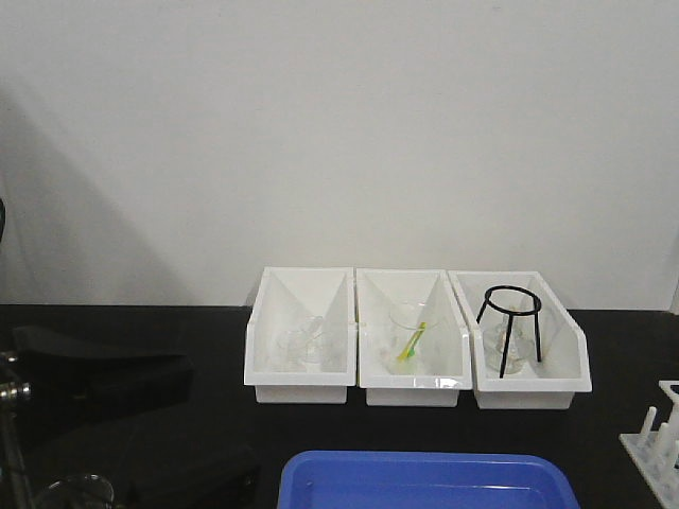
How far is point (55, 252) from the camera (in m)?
0.962
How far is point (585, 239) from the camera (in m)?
0.944
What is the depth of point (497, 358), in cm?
83.5
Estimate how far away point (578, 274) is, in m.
0.970
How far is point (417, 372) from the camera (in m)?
0.827
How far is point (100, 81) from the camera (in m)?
0.839
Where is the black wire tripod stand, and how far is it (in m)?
(486, 302), 0.896 m
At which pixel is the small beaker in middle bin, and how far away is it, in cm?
(404, 318), 90.5 cm
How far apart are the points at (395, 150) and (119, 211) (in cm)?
50.1
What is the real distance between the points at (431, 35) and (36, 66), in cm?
62.1
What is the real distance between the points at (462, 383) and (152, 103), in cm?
65.3
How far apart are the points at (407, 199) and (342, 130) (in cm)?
16.4
